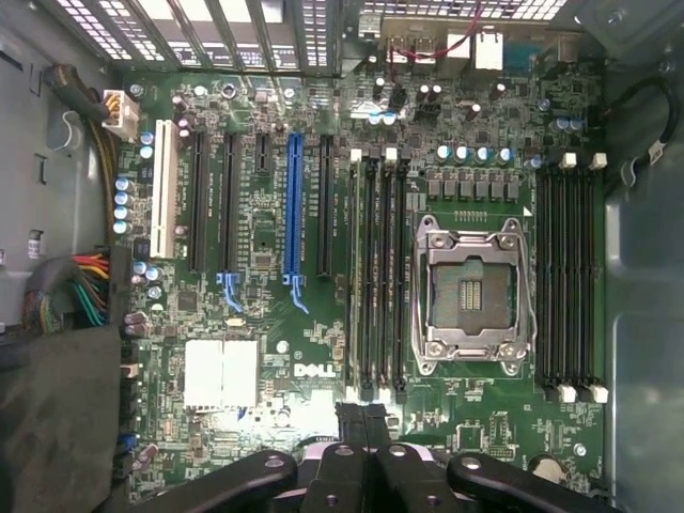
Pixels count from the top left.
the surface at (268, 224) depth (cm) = 27.4
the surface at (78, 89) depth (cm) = 21.5
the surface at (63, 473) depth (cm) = 19.5
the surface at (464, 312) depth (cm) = 27.3
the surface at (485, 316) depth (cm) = 27.3
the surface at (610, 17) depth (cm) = 21.7
